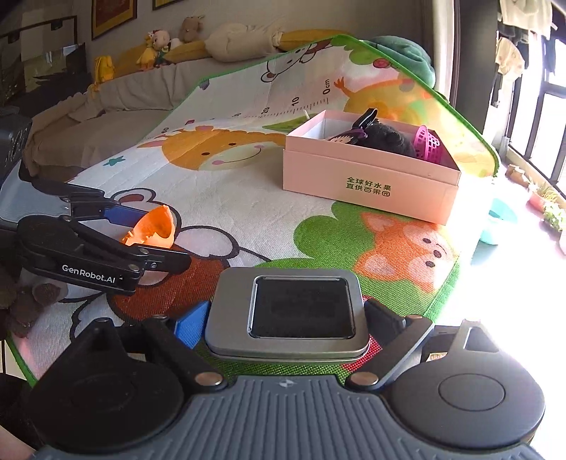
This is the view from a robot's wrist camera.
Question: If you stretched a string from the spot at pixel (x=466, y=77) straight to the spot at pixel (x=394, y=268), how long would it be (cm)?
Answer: 109.9

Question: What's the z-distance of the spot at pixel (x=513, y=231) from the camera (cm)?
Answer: 97.2

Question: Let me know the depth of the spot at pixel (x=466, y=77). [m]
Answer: 0.749

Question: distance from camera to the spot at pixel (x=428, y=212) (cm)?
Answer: 25.9

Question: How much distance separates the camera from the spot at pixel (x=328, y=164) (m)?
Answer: 0.272

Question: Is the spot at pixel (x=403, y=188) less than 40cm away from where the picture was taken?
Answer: Yes

